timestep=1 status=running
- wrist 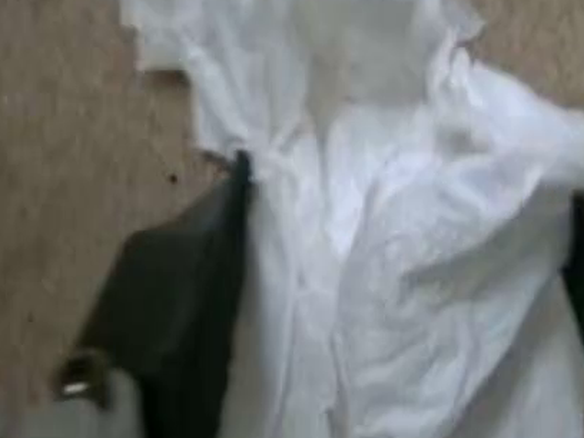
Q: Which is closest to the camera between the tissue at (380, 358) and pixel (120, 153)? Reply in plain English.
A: Of the tissue at (380, 358) and pixel (120, 153), the one in front from the camera's view is the tissue at (380, 358).
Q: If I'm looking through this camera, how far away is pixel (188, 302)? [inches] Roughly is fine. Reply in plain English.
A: The scene depth at pixel (188, 302) is 4in.
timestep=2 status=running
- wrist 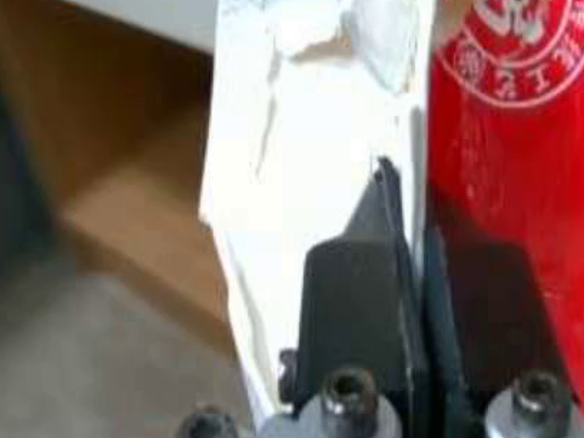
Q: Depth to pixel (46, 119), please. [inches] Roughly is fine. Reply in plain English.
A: In camera coordinates, pixel (46, 119) has a depth of 28in.
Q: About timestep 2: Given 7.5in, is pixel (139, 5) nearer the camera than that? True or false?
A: false
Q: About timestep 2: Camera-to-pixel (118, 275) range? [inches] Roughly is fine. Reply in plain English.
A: The range from the camera to pixel (118, 275) is 28in.
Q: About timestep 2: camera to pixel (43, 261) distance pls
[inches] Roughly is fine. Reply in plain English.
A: The distance between the camera and pixel (43, 261) comes out to 31in.
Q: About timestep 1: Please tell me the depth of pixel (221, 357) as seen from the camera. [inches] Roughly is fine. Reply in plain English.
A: Along the camera's viewing axis, pixel (221, 357) is 4in out.
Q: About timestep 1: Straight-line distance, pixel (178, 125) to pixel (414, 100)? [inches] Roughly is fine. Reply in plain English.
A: Measured in 3D, the distance from pixel (178, 125) to pixel (414, 100) is 2in.
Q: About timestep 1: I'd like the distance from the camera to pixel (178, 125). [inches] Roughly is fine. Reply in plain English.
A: Measured from the camera, pixel (178, 125) is 6in away.
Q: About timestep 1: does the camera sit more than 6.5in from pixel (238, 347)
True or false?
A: false
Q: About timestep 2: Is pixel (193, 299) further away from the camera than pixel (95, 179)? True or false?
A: false
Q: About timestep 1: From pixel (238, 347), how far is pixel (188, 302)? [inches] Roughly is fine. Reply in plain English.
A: The distance separating pixel (238, 347) and pixel (188, 302) is roughly 1in.
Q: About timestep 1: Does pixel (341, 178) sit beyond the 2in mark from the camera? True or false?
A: true
